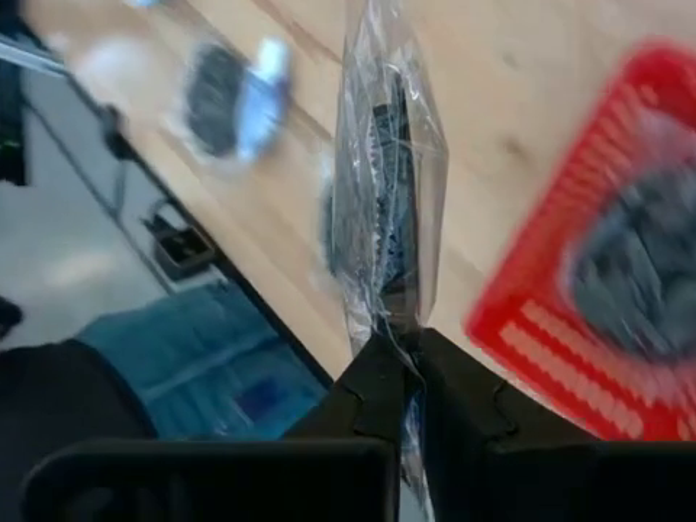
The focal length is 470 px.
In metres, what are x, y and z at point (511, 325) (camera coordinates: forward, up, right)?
(0.245, -0.034, 0.086)

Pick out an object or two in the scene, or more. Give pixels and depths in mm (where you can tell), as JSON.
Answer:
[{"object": "red bin", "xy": [644, 248], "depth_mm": 204}, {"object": "clear bag", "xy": [384, 326]}]

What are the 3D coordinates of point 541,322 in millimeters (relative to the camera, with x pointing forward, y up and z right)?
(250, -33, 104)

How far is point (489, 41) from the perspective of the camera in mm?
243

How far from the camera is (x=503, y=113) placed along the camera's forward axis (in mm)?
250

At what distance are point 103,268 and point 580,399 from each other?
2.52 metres

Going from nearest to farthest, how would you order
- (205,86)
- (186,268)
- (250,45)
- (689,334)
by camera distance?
(689,334) < (250,45) < (205,86) < (186,268)

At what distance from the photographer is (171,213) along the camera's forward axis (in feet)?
1.63

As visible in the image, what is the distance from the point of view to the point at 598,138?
210 millimetres

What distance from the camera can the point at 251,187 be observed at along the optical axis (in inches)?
16.08

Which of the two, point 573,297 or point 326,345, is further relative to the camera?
point 326,345

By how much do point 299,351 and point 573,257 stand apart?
275 millimetres

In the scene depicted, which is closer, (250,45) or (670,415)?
(670,415)

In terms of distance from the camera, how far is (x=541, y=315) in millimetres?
252

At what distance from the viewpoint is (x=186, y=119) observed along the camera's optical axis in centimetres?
43.7

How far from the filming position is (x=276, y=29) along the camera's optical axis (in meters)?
0.33

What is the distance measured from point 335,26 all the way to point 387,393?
0.942ft

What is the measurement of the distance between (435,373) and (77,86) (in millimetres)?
633
